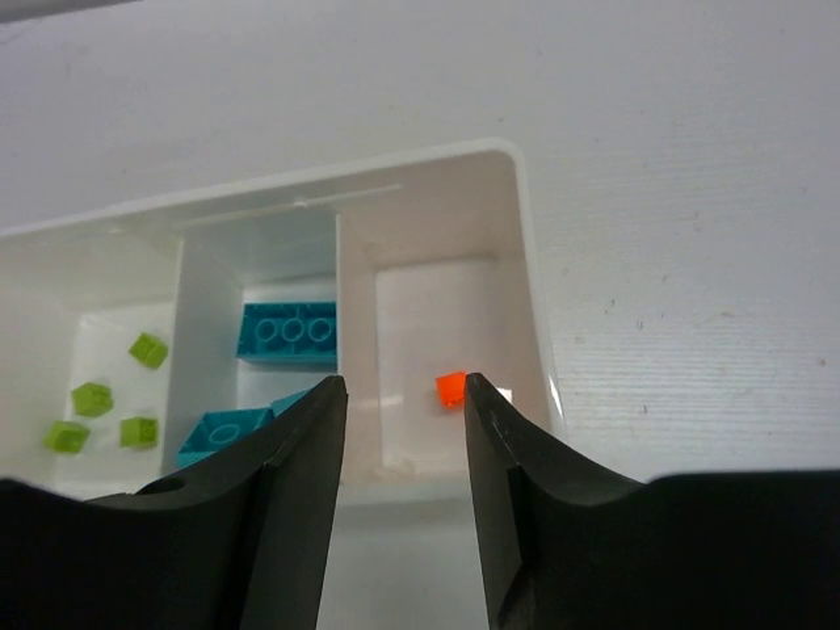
(1) How far off are the gripper fingertips from the lime green lego at [92, 397]? I need it in mm.
Solution: 253mm
(2) how far r the fingers from the orange-red lego at [450, 386]
I need it in mm.
Solution: 115mm
(3) How far does the lime green brick at [66, 439] sit from the gripper fingertips? I need it in mm.
Solution: 267mm
